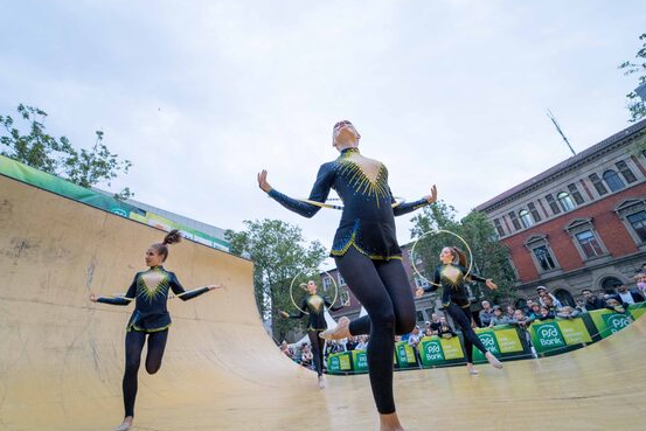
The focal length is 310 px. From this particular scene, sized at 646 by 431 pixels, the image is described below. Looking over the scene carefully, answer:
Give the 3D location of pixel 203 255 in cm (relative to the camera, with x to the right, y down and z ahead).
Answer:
(-381, 127, 980)

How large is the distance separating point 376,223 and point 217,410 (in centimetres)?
339

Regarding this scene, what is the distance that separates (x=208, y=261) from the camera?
9.93m

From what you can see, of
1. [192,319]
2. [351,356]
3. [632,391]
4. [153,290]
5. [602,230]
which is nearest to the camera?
[632,391]

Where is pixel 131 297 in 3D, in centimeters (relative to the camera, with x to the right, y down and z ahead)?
(-261, 112, 417)

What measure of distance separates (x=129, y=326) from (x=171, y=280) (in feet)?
2.41

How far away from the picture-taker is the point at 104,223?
704 cm

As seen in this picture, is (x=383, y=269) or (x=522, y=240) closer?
(x=383, y=269)

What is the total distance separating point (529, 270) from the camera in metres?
32.8

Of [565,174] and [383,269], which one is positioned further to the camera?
[565,174]

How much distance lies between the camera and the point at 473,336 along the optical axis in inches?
232

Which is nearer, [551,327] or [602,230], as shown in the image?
[551,327]

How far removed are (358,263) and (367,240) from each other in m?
0.21

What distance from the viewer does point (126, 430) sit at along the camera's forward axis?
3.15 m

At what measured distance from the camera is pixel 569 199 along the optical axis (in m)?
31.0

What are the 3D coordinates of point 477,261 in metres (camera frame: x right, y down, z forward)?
(15.99, 4.75, 32.02)

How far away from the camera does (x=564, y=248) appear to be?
1208 inches

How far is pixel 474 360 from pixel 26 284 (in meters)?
11.8

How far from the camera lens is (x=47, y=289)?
5577 mm

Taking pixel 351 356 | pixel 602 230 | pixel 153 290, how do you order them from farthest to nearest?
pixel 602 230 > pixel 351 356 > pixel 153 290

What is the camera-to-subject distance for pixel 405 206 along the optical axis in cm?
312

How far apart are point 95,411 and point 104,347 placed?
1828 mm

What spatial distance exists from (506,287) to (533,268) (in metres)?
3.90
